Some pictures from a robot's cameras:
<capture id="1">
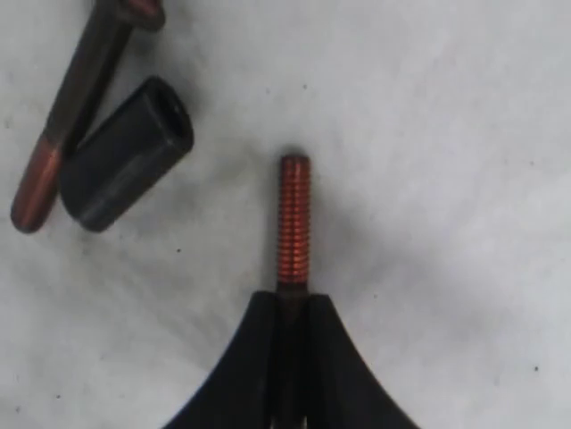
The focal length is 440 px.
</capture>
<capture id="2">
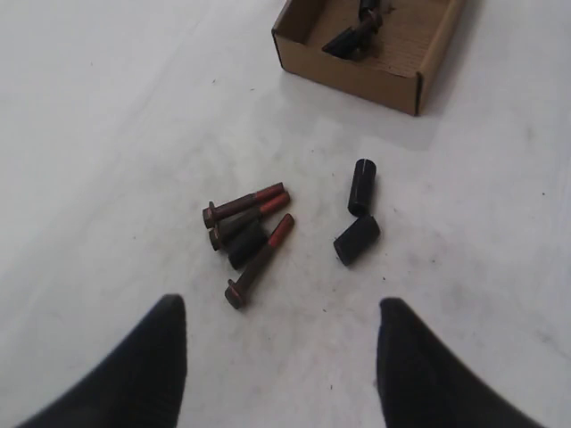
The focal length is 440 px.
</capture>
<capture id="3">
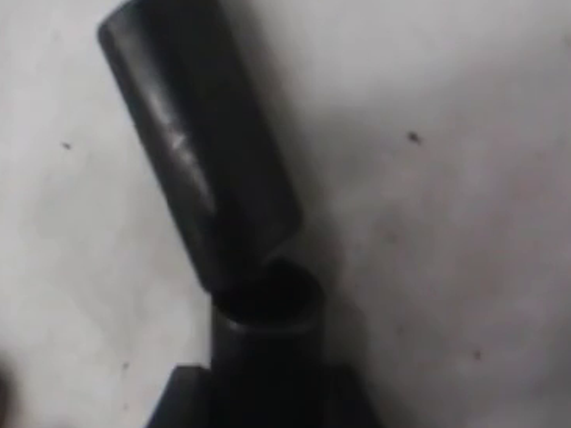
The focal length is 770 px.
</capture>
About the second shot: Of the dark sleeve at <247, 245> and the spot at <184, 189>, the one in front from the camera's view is the dark sleeve at <247, 245>.
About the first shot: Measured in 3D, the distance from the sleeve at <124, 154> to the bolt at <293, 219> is 1.7 in.
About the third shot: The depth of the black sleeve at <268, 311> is 4.2 in.
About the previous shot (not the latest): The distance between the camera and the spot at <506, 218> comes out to 11.6 in.
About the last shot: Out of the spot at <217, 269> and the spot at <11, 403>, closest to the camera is the spot at <217, 269>.
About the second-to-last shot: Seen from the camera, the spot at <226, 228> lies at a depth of 12.7 in.
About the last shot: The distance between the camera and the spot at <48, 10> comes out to 4.5 in.
